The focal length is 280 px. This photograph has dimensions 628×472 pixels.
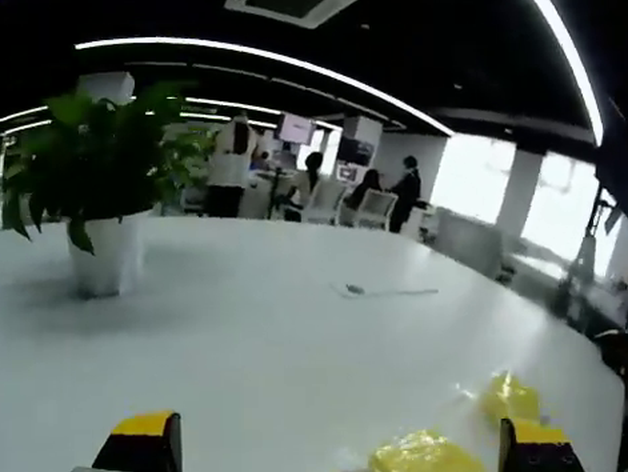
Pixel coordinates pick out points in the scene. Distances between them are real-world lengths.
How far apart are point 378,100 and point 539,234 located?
12.851ft

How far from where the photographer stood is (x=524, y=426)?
6.4 centimetres

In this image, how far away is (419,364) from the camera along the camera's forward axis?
34.5 centimetres

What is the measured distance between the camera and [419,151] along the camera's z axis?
573.4cm

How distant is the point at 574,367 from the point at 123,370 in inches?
31.48

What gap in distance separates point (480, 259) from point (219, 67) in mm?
5004

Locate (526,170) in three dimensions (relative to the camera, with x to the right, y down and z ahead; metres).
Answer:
(3.661, -1.374, 3.907)

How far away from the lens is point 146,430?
68mm

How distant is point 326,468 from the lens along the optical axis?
175 mm

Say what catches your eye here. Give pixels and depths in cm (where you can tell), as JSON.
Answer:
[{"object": "round yellow block", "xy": [510, 399], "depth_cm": 22.6}, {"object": "potted plant", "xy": [100, 192]}, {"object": "white table", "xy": [234, 339], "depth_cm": 33.4}]

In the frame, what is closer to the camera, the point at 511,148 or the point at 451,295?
the point at 451,295

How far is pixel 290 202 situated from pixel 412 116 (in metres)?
4.195

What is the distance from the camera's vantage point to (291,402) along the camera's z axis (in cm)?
24.8

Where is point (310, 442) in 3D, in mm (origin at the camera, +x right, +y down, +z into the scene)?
(-8, 179, 202)

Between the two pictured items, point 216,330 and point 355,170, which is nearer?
point 216,330

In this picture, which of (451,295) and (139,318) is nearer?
(139,318)

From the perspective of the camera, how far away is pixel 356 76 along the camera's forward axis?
3950mm

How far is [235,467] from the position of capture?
16.2 centimetres
